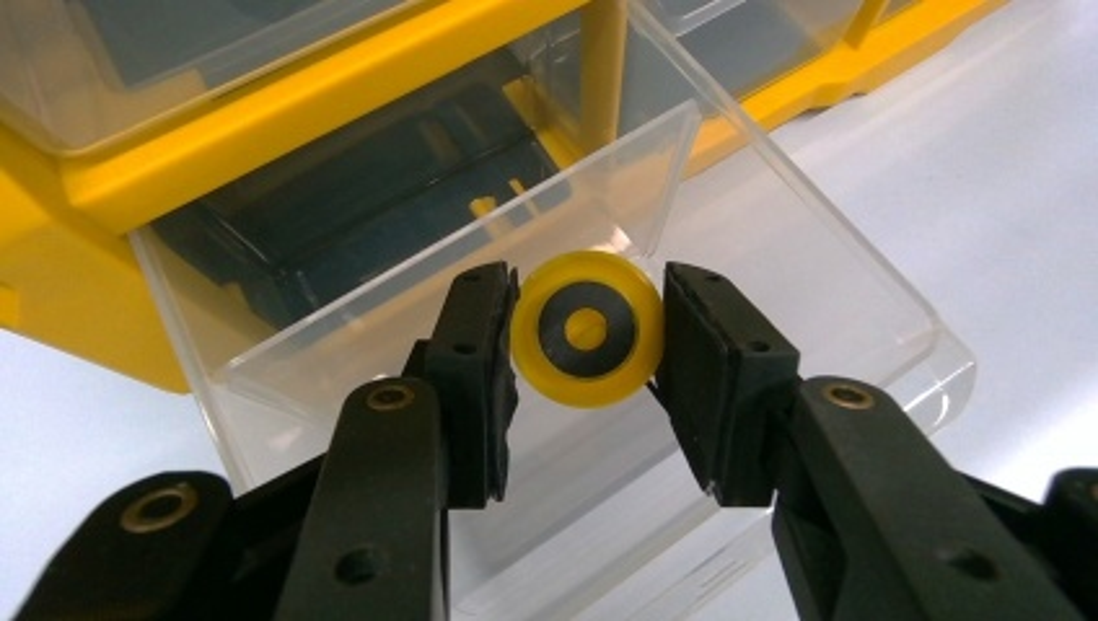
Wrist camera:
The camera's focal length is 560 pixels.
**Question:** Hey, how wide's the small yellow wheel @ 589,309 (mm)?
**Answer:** about 25 millimeters

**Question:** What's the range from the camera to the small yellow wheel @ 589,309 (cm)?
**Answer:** about 9.3 centimeters

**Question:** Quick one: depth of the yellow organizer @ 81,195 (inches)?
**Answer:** about 3.8 inches

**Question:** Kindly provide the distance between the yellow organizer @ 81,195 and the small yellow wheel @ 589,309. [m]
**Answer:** about 0.089 meters

